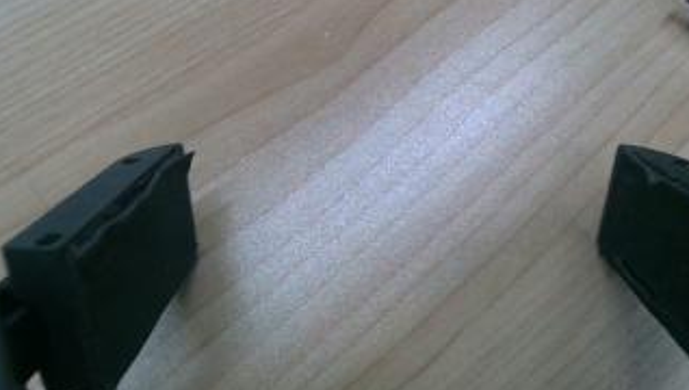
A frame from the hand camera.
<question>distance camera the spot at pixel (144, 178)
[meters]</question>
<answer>0.077 meters</answer>
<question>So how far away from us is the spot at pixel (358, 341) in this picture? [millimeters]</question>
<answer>94 millimeters</answer>
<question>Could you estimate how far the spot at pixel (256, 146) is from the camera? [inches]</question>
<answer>4.3 inches</answer>
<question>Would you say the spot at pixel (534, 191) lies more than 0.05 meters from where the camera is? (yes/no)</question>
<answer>Yes</answer>
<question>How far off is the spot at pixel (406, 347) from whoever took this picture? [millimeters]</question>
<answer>93 millimeters</answer>
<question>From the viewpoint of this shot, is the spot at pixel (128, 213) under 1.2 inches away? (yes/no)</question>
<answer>No</answer>
